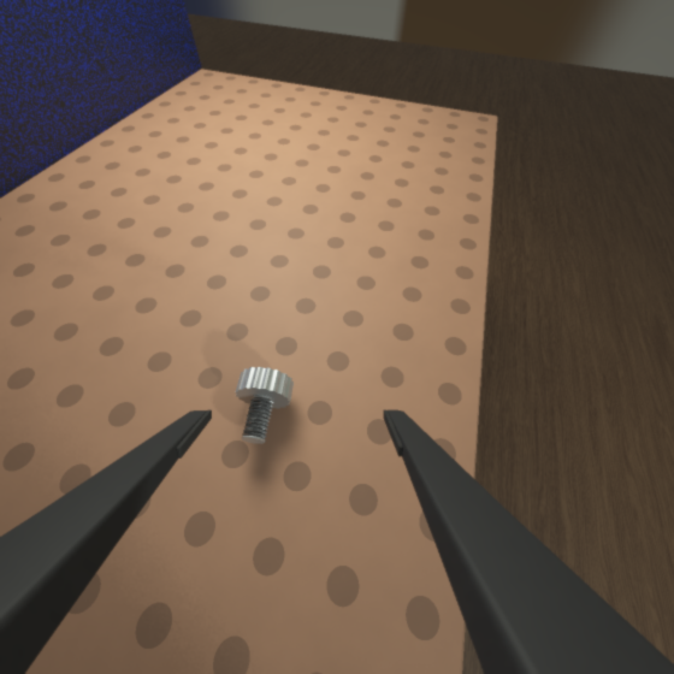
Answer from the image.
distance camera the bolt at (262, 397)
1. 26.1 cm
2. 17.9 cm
1
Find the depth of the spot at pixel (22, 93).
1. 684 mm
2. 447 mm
2
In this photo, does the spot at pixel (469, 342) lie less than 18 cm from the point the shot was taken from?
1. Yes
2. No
2
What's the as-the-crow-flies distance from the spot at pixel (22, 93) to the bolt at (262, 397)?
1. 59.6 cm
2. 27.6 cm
1
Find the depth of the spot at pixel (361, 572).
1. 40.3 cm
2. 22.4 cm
2
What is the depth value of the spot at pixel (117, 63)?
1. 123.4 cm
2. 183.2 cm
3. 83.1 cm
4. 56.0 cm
4
